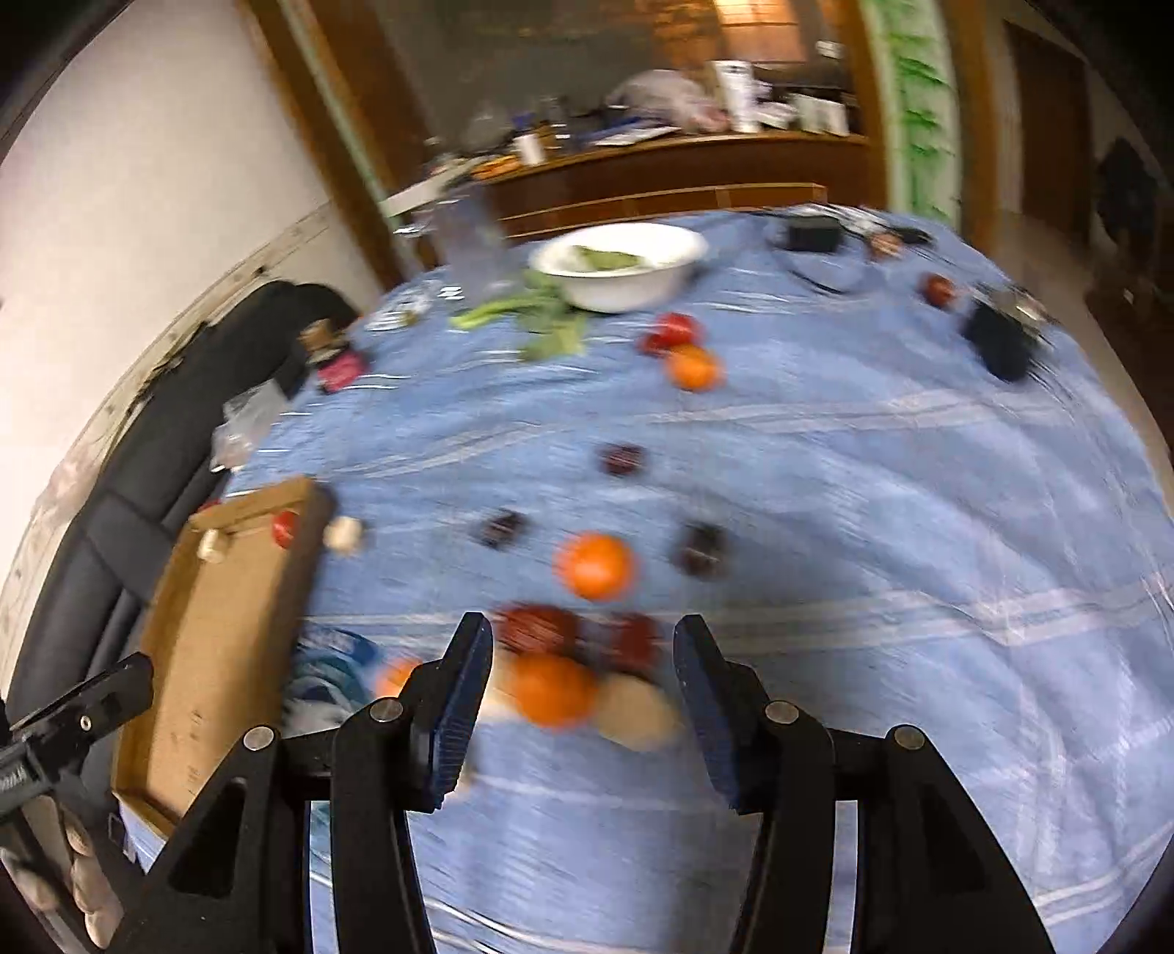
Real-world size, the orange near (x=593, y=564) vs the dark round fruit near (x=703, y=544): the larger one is the orange.
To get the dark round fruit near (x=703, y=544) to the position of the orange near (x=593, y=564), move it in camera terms 5 cm to the left, 1 cm down and 1 cm forward.
